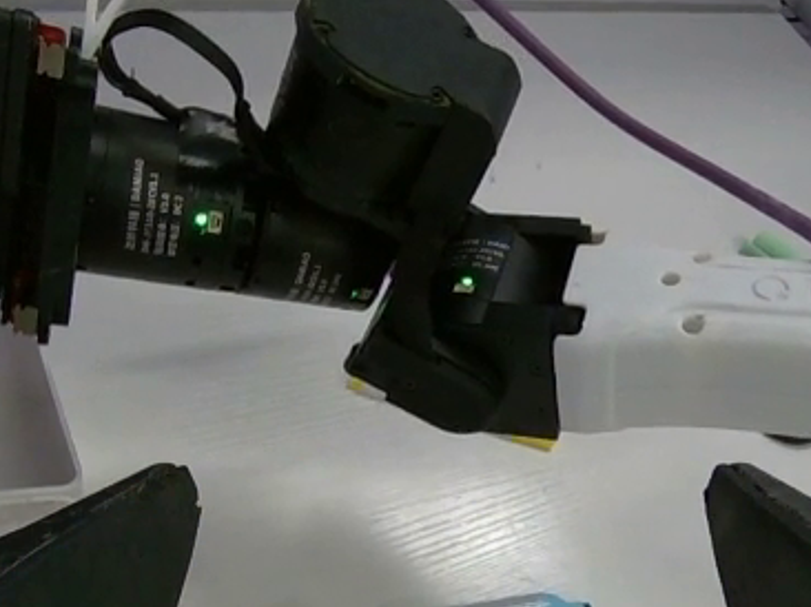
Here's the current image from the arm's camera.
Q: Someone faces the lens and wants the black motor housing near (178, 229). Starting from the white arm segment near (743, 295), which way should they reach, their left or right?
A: right
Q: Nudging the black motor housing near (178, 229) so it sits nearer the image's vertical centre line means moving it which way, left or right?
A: right
